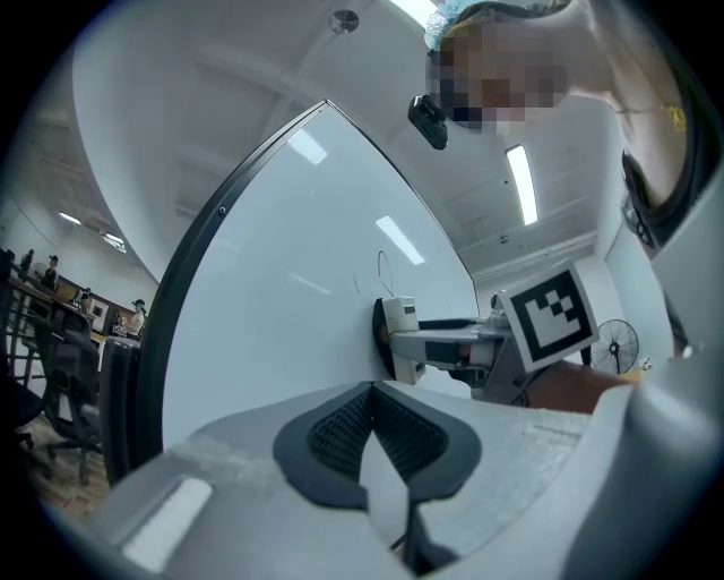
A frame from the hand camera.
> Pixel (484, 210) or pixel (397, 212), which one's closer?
pixel (397, 212)
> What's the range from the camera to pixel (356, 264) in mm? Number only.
215
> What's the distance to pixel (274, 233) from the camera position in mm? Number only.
142
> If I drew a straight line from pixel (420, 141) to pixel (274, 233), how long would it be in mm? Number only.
2422
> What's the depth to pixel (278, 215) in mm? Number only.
149
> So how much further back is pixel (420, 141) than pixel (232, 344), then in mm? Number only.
1506
